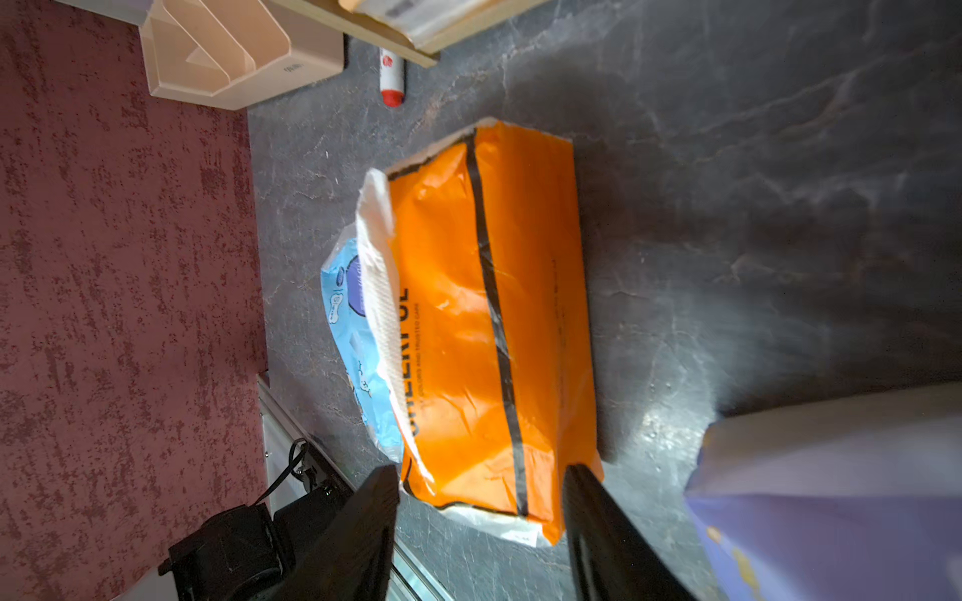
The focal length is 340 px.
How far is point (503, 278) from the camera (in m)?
0.115
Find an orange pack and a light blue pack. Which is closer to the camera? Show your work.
Orange pack: at (469, 234), depth ≈ 11.7 cm
Light blue pack: at (342, 291), depth ≈ 24.7 cm
Comparison: 11.7 < 24.7
Closer to the camera: orange pack
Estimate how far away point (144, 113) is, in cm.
44.3
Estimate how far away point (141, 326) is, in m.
0.481
